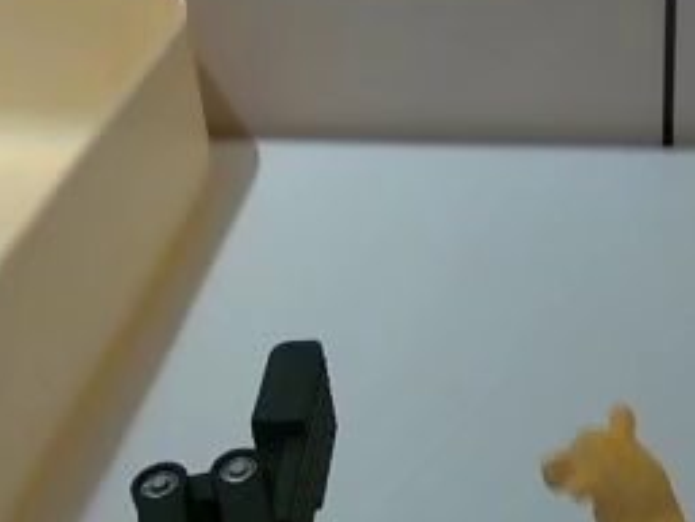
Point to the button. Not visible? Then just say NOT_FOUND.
NOT_FOUND
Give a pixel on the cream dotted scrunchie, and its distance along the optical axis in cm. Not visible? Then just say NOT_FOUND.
NOT_FOUND
